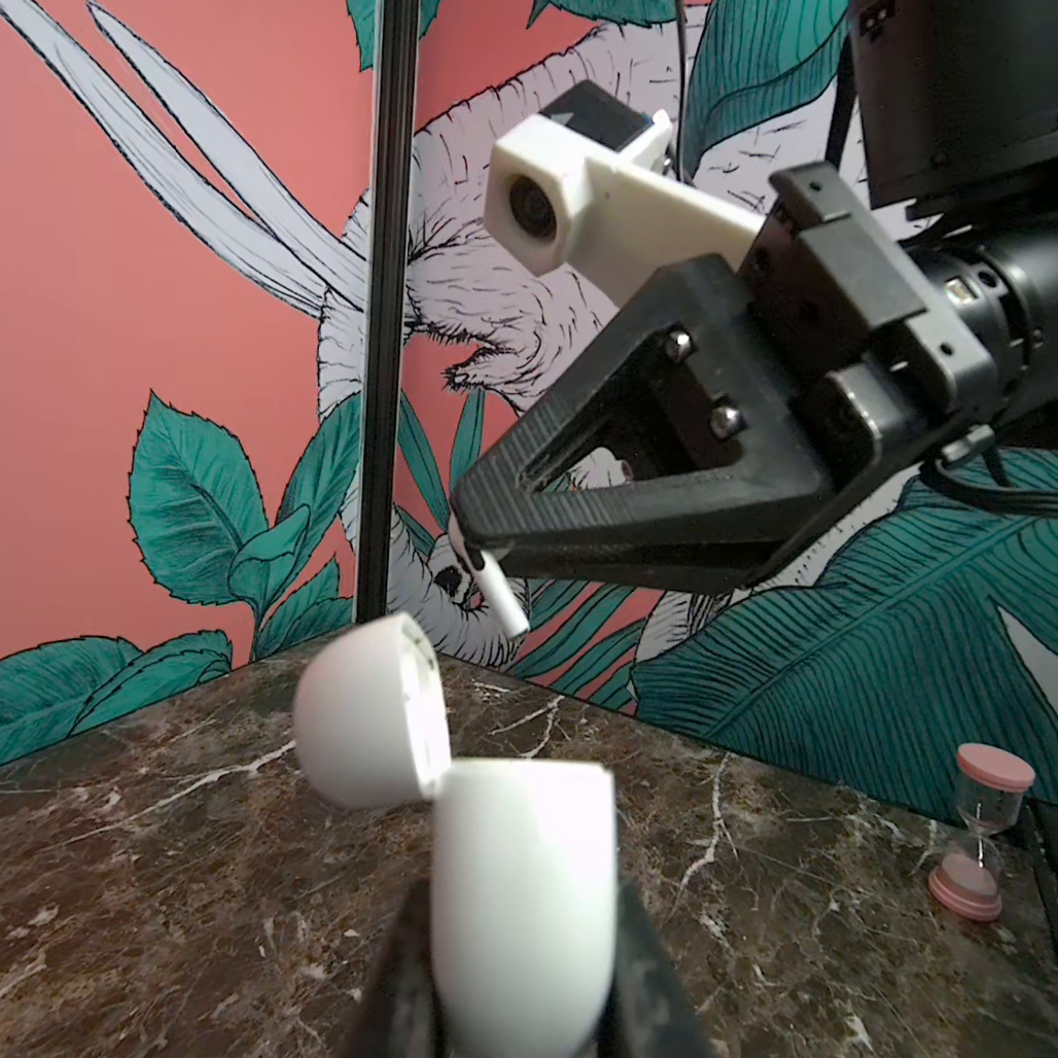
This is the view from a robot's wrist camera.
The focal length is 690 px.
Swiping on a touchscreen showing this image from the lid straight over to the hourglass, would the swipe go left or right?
Right.
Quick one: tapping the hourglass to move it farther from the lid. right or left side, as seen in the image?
Left.
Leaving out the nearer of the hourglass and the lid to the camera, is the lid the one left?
No.
